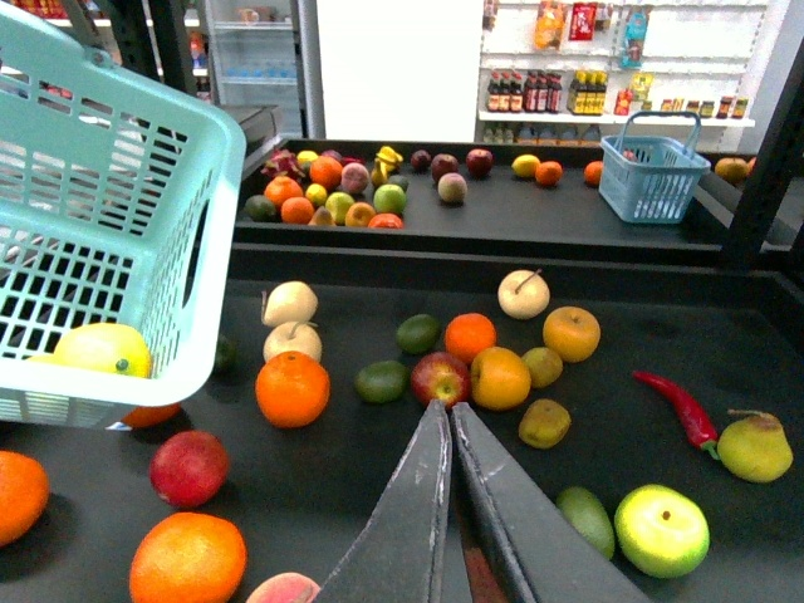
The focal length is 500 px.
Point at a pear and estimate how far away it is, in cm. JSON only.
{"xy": [754, 447], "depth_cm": 56.9}
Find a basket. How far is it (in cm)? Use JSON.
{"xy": [126, 190], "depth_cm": 48.5}
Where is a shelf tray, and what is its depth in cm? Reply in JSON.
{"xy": [626, 230], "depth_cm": 127.1}
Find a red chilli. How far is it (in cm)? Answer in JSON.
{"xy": [677, 405], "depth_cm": 68.1}
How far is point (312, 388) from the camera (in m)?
0.639
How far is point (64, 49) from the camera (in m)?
0.391
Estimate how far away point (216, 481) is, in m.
0.551
